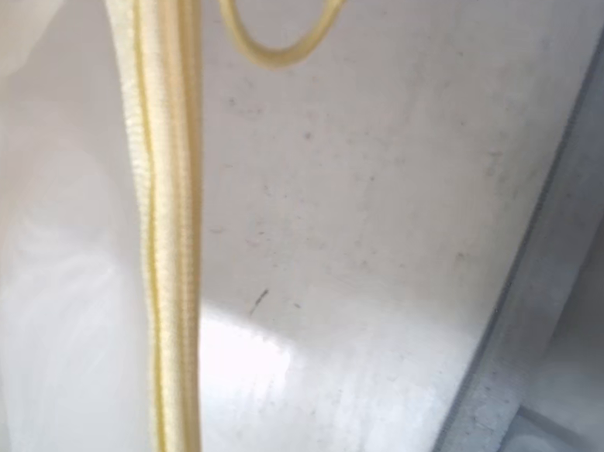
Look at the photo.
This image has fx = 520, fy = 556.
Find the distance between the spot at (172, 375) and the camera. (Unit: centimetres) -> 8.0
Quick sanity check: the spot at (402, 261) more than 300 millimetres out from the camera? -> no
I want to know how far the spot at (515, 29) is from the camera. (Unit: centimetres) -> 16.1
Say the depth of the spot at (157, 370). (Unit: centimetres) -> 8.0
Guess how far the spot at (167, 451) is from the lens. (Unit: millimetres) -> 82
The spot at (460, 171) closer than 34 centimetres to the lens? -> yes
